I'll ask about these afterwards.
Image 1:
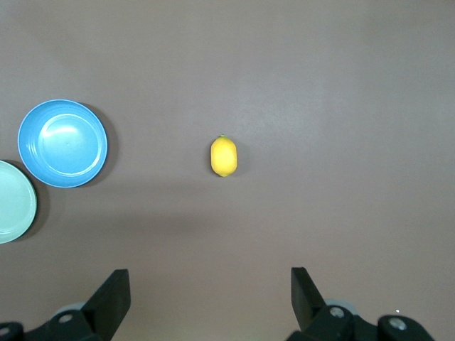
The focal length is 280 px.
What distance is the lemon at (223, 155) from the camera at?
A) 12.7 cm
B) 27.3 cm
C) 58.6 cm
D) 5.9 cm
C)
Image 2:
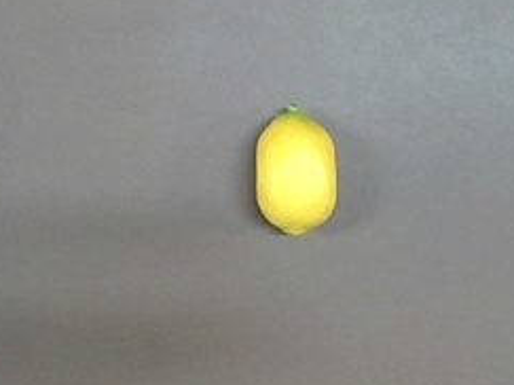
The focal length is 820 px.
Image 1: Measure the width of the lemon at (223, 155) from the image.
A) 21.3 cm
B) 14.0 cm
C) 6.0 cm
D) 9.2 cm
C)
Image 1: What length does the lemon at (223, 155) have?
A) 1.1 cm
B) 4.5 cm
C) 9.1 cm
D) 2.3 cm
C)
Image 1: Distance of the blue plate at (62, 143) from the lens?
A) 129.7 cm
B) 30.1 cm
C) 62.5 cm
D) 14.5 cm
C)
